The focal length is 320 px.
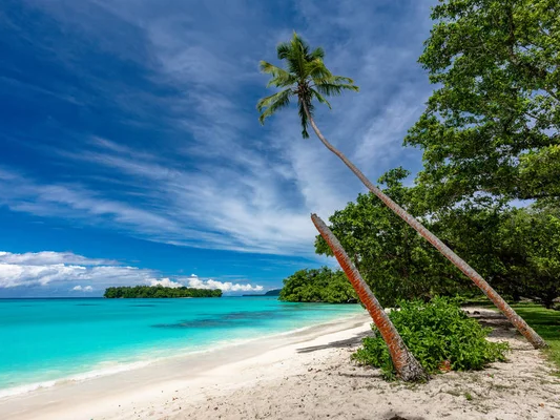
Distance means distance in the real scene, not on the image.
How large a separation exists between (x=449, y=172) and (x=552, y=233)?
396 cm

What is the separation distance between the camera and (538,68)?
467 inches

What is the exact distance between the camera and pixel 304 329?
2785 cm

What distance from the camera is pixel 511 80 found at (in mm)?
12050

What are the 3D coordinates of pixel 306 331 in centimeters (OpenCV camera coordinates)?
(210, 973, 2605)

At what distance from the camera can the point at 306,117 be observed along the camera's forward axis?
1675cm

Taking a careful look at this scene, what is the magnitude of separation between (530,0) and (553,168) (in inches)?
226

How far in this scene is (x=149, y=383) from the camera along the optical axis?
1153 centimetres

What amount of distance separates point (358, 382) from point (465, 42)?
41.4 ft

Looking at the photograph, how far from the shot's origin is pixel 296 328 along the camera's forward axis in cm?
2942

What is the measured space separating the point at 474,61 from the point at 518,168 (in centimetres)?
437

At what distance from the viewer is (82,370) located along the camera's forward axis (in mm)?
15226

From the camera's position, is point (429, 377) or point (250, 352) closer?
point (429, 377)

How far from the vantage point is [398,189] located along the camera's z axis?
652 inches

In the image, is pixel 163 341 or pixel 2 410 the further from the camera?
pixel 163 341

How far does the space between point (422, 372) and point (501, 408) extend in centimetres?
180

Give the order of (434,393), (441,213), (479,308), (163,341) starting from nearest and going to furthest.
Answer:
(434,393) < (441,213) < (163,341) < (479,308)

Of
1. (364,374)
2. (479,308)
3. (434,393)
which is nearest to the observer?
(434,393)

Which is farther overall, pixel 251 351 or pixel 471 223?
pixel 251 351

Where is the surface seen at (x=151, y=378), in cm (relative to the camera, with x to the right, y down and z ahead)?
(-495, 650, 1241)

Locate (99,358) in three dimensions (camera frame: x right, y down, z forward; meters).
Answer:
(-10.25, 8.42, 18.16)

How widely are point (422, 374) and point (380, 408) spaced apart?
1.89 metres

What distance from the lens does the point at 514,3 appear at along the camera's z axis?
11.4m
